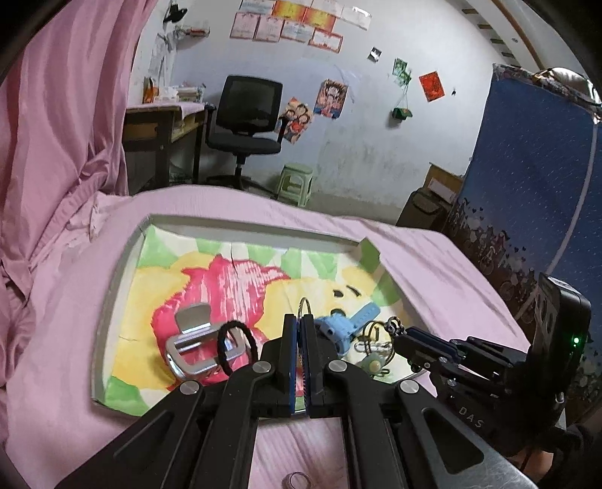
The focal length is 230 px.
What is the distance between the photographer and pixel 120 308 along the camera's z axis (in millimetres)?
167

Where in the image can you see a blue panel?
[527,181]

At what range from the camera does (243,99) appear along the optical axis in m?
1.360

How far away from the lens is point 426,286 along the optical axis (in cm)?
39.6

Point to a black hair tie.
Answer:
(237, 350)

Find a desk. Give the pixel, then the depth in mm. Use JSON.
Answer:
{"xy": [162, 124], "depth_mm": 626}

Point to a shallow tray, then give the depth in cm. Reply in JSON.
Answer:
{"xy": [113, 301], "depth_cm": 15.7}

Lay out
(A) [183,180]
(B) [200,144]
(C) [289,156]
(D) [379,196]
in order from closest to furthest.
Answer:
(B) [200,144] → (A) [183,180] → (C) [289,156] → (D) [379,196]

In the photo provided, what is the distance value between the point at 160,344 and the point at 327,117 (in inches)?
83.67

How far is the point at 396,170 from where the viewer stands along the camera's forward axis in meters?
2.226

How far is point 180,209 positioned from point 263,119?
4.827 feet

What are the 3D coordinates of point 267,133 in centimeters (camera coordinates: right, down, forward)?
(-24.2, -102.4, 163.3)

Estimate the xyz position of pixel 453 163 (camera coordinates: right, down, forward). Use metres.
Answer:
(1.990, -1.267, 2.277)

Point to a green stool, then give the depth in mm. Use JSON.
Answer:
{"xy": [295, 184], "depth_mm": 1817}

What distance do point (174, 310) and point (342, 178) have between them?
2.237m

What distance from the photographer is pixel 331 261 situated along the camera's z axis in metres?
0.368

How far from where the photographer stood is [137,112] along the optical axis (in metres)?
0.544

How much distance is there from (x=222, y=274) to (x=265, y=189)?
1748mm

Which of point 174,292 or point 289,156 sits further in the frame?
point 289,156

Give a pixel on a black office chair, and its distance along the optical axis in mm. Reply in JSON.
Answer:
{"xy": [245, 124], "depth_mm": 1471}

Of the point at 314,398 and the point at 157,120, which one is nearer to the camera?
the point at 314,398

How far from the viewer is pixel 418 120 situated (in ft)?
6.175

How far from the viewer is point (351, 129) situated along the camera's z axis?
73.71 inches
